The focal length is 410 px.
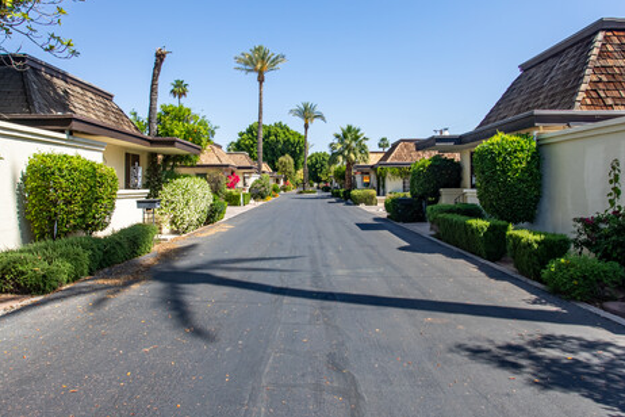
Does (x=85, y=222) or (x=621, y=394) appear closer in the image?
(x=621, y=394)

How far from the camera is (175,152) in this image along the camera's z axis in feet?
60.5

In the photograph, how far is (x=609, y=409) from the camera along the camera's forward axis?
3.48m

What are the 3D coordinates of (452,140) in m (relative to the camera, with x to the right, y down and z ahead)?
(5.41, -2.68, 15.87)

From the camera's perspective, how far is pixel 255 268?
8995mm

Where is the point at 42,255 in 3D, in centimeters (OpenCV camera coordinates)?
(-477, 82, 703)

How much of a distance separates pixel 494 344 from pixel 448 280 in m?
3.13

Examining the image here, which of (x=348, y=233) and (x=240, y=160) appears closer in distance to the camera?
(x=348, y=233)

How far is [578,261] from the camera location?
6.65m

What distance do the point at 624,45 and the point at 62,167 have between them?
629 inches

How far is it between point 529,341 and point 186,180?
13.4 metres

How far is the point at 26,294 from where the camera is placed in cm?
666

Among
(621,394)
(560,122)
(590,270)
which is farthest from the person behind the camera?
(560,122)

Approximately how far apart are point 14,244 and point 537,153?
11801 mm

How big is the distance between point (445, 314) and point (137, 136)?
42.3ft

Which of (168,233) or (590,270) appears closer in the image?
(590,270)

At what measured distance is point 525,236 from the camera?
27.1 feet

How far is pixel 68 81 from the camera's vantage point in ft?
48.9

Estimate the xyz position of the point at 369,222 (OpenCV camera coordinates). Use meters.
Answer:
(2.76, 0.65, 19.85)

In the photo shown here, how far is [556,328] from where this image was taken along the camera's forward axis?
5.34 metres

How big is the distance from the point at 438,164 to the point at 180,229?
11746mm

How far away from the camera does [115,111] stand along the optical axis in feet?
57.1

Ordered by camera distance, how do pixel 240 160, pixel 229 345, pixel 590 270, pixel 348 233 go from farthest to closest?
pixel 240 160, pixel 348 233, pixel 590 270, pixel 229 345
